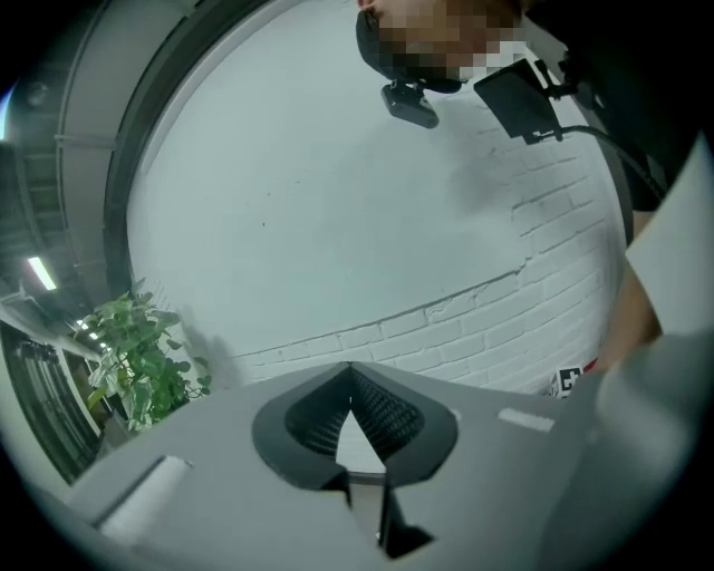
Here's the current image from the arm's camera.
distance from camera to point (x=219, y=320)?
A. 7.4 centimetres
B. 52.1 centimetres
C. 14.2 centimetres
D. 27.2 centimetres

B

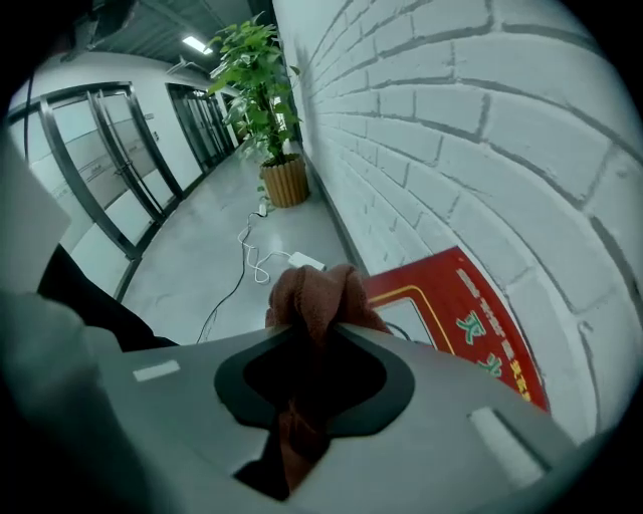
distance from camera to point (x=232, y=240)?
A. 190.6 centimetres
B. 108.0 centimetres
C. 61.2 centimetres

B

